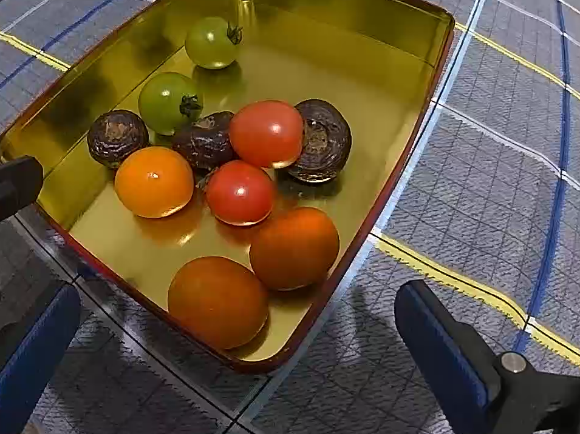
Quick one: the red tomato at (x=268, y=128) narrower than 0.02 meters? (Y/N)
N
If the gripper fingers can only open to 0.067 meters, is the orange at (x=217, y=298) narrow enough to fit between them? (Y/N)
Y
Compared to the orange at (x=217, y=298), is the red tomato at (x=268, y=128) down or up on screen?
Up
